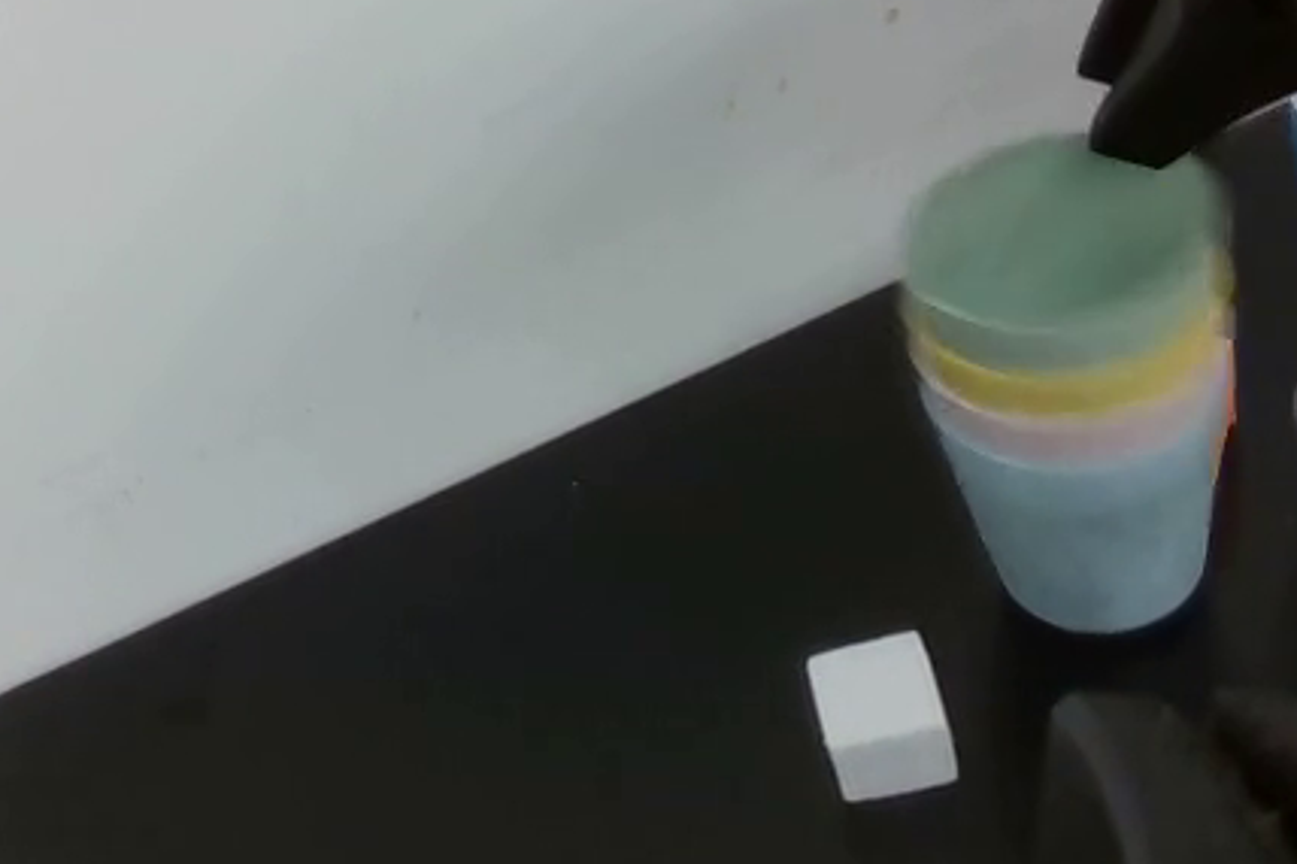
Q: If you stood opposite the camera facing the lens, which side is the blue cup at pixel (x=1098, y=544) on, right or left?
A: Left.
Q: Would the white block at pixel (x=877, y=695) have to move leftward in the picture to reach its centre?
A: Yes.
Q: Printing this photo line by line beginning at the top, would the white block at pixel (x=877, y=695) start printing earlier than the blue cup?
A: No.
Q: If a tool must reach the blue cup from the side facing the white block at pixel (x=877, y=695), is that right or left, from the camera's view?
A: Left.
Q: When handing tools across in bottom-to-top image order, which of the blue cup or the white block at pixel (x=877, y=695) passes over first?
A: The white block.
